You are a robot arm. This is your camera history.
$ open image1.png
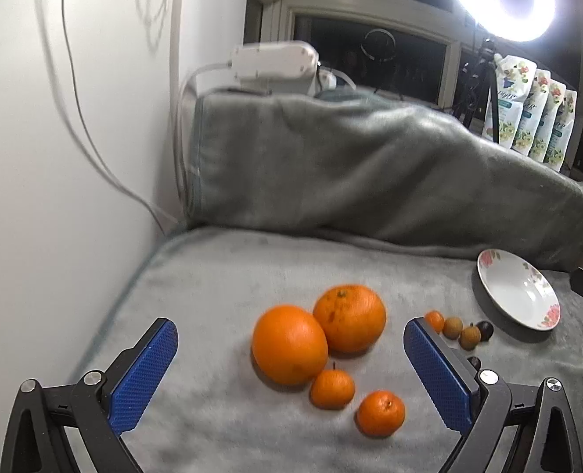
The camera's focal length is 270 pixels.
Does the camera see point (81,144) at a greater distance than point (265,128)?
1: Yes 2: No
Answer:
2
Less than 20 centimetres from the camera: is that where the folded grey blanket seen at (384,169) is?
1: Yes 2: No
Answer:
2
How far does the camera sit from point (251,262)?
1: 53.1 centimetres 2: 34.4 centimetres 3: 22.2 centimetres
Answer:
2
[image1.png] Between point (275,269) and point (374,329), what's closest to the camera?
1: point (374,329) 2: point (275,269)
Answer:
1
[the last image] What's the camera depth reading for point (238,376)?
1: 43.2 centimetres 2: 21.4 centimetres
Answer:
2
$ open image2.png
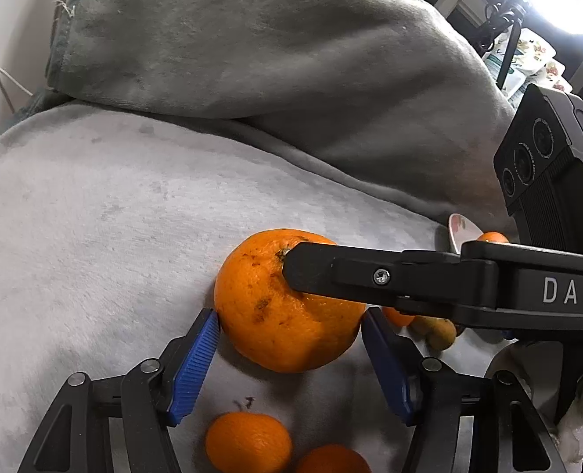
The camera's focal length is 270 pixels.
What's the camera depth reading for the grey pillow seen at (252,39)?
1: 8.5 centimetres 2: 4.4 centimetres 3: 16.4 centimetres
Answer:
3
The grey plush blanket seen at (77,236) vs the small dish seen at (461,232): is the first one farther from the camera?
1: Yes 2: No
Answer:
2
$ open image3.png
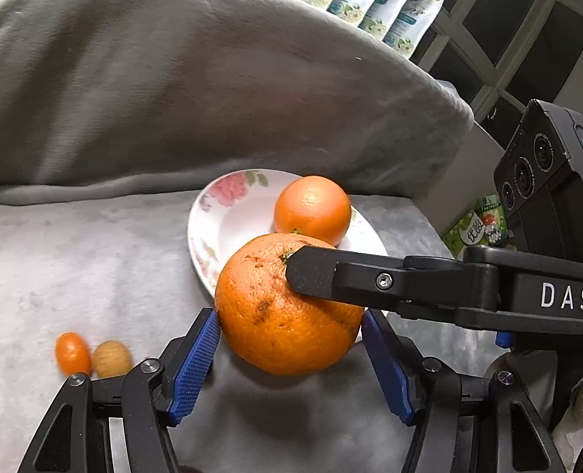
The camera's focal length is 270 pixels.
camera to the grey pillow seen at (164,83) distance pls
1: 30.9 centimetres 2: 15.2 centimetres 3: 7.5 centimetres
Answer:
2
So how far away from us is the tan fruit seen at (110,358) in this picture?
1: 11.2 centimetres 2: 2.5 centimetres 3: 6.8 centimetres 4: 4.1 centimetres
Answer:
1
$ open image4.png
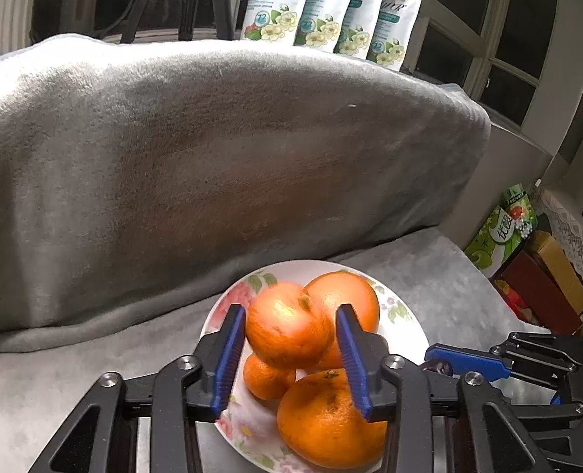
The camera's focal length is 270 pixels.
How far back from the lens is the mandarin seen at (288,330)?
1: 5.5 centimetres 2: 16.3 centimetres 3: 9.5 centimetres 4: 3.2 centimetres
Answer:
3
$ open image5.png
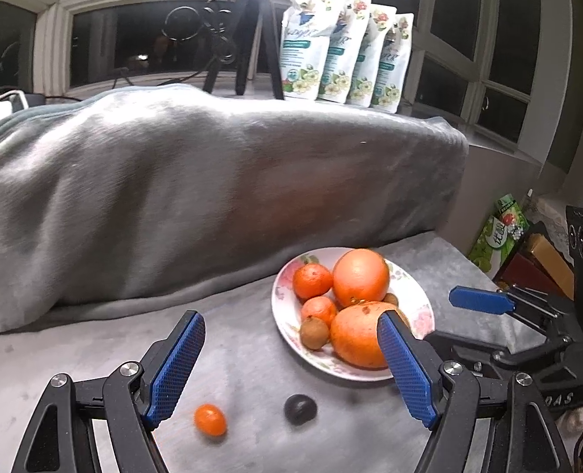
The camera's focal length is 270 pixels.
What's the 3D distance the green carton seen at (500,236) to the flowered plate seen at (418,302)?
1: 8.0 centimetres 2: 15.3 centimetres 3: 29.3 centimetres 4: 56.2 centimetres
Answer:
4
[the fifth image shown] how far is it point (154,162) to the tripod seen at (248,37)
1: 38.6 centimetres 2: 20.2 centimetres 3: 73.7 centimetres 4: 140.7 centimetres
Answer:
2
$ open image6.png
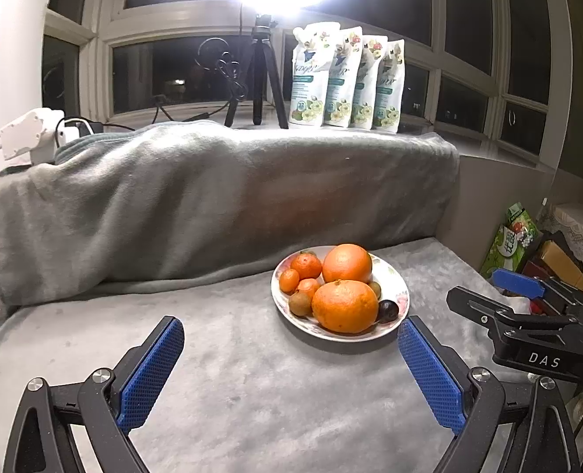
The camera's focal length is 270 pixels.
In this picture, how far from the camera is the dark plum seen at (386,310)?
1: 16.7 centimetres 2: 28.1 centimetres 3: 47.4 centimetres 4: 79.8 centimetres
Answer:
2
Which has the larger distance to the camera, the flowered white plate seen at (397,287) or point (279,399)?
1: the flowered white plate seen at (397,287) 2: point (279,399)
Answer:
1
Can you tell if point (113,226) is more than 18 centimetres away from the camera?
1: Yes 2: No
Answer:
1
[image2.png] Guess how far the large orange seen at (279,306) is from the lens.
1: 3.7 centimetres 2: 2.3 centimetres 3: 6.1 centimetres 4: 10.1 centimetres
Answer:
4
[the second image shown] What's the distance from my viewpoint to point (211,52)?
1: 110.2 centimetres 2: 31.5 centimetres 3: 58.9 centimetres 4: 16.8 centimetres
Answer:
4
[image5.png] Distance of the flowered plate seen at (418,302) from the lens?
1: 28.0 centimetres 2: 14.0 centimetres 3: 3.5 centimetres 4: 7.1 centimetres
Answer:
1
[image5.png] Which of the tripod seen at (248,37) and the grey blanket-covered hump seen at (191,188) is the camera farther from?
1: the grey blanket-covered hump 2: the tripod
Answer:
2
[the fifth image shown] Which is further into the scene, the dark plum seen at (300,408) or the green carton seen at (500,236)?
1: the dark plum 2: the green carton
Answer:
2
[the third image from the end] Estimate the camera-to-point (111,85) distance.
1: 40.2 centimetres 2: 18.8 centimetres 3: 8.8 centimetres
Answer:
3
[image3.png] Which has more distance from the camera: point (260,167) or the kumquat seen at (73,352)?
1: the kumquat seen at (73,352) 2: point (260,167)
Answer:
2
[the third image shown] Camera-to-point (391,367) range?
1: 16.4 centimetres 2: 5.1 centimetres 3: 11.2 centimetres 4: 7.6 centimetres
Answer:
4
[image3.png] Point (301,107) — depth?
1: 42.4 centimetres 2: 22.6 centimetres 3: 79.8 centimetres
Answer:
2
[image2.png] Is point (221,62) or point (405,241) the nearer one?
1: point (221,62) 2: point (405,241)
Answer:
1
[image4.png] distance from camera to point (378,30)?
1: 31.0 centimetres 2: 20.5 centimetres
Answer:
1
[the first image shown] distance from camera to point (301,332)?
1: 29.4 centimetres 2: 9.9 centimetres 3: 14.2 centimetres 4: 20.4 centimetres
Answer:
4
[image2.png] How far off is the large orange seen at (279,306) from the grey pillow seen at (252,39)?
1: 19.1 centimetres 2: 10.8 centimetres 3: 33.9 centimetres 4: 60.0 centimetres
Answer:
1
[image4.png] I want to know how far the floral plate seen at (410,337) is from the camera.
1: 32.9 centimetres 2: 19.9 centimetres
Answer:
2
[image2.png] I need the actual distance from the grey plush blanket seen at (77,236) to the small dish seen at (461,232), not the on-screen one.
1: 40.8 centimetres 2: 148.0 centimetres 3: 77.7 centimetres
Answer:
1
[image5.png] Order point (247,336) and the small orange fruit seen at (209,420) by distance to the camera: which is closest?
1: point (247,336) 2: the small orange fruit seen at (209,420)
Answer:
2
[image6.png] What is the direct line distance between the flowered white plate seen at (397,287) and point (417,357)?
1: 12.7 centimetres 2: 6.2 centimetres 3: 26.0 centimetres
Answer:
3
